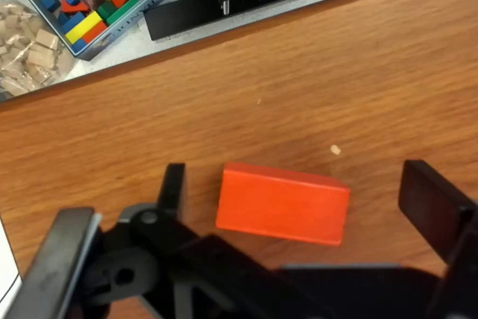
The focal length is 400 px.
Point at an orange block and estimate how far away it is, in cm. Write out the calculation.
Location: (282, 205)
Edge pixels: (220, 194), (346, 214)
Size in pixels = sqrt((346 - 220)^2 + (214 - 194)^2) = 128 px
Physical size: about 6.1 cm
Depth = focal length * physical size / size in pixels = 400 * 6.1 / 128 = 19.1 cm
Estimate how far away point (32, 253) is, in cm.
23.4
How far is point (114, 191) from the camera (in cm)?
22.9
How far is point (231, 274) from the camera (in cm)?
8.3
